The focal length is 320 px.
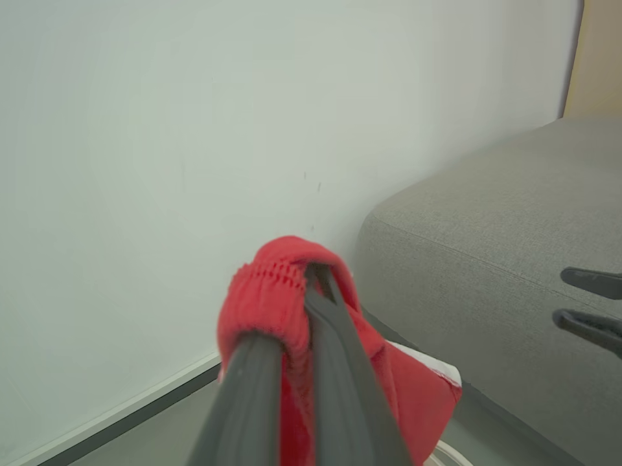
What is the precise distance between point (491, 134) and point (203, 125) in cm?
94.1

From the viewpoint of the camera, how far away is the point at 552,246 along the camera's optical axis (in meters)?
0.441

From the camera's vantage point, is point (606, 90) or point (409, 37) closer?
point (409, 37)

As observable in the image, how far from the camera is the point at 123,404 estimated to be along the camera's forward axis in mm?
571

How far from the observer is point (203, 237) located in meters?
0.580

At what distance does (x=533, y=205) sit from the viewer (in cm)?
52.6

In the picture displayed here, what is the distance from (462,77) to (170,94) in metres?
0.765

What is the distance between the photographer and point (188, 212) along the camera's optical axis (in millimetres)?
549

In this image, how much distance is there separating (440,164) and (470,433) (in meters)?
0.690

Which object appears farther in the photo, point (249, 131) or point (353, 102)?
point (353, 102)

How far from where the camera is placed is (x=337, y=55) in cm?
63.2

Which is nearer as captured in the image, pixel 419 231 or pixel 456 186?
pixel 419 231

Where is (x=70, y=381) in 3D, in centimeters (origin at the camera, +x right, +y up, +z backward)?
(-42.1, -26.1, -50.6)

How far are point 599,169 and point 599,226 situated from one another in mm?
233

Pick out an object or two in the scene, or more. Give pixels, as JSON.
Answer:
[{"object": "red cloth", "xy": [269, 298]}]

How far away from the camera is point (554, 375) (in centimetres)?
39.7

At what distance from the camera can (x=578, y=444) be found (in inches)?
15.54

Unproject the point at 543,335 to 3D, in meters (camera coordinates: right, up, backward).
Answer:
(0.301, -0.133, -0.402)
